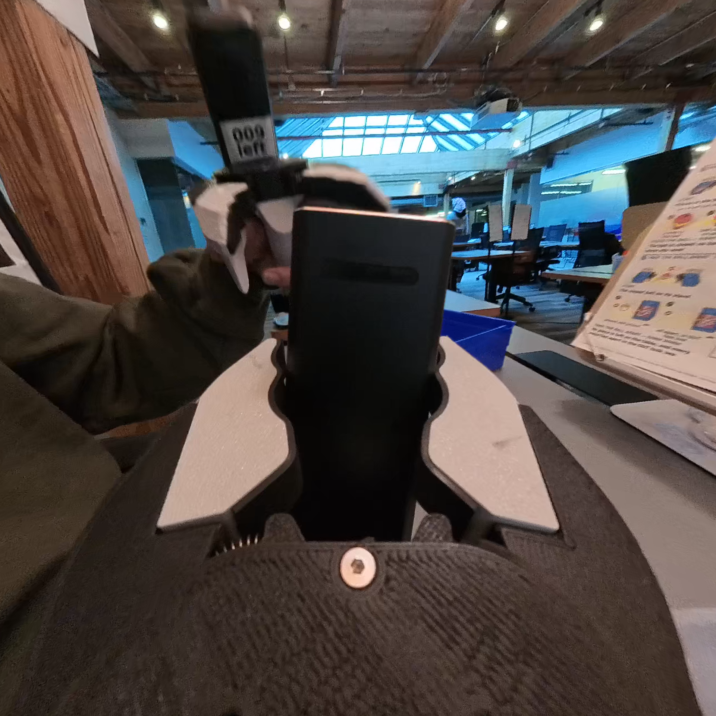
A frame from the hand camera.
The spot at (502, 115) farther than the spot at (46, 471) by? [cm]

417.1

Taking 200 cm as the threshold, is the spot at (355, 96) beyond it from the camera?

yes

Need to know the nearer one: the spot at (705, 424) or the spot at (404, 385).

spot at (404, 385)

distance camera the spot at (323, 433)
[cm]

10.3

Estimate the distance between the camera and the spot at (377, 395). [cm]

10.0

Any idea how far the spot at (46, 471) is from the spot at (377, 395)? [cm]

35.3

